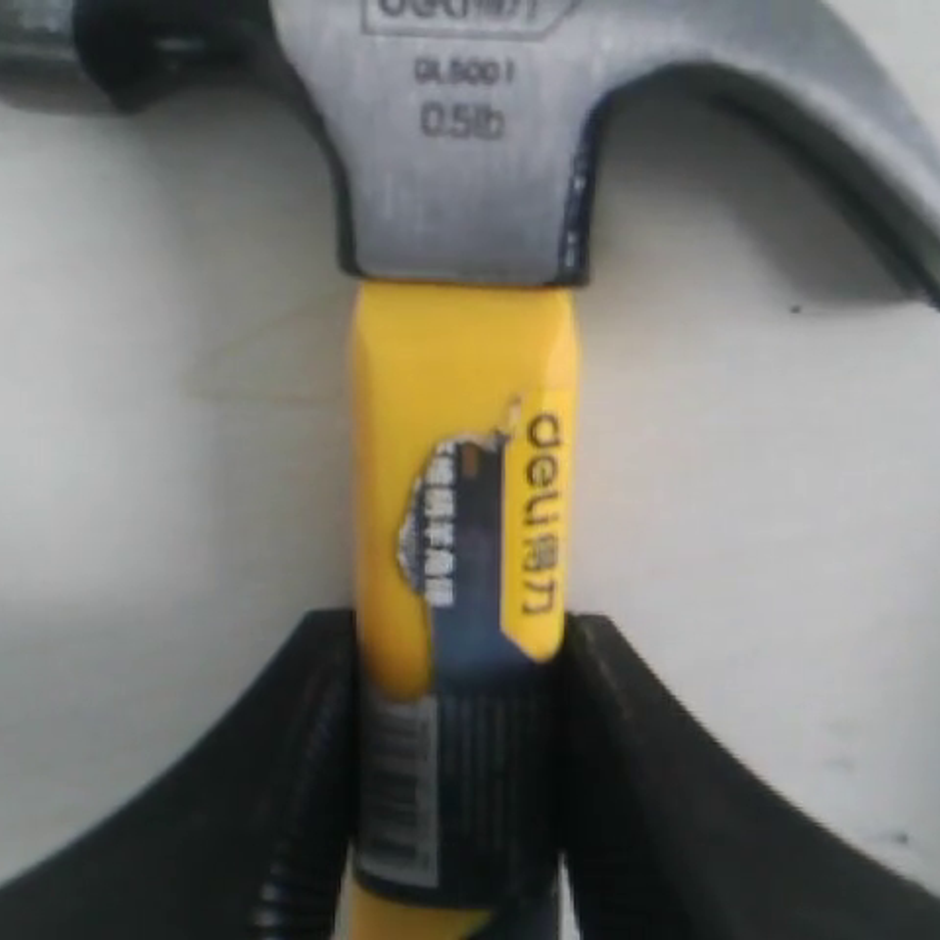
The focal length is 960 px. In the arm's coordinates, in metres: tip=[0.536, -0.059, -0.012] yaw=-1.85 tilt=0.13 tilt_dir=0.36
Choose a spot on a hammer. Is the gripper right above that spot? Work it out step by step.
Hammer: at (455, 112)
Where the gripper would land: (468, 683)
Error right in the image ≈ -0.001 m
Error up in the image ≈ 0.066 m
Image right, in the arm's axes = (cos(yaw), sin(yaw)) = (cos(-1.85), sin(-1.85)) = (-0.276, -0.961)
Image up, in the arm's axes = (-sin(yaw), cos(yaw)) = (0.961, -0.276)
Move = error right * image right + error up * image up = -0.001 * (-0.276, -0.961) + 0.066 * (0.961, -0.276) = (0.064, -0.017) m
Target = tip + move = (0.536, -0.059) + (0.064, -0.017) = (0.600, -0.076) m
Distance to move = sqrt(0.064^2 + (-0.017)^2) = 0.066 m
Lined up (within 0.02 m)? 0.066 >= 0.02, so no
